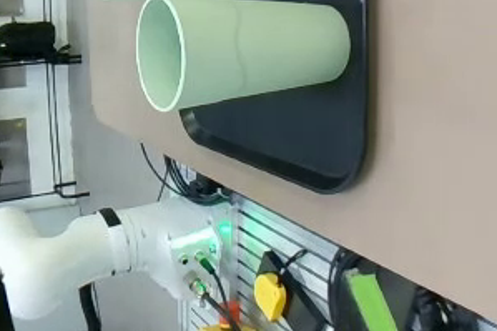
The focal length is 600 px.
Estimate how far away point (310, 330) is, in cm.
79.9
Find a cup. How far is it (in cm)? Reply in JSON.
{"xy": [206, 50], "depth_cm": 41.0}
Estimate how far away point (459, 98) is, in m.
0.38
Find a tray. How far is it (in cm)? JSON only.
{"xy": [301, 137], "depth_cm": 55.4}
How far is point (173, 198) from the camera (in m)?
1.04
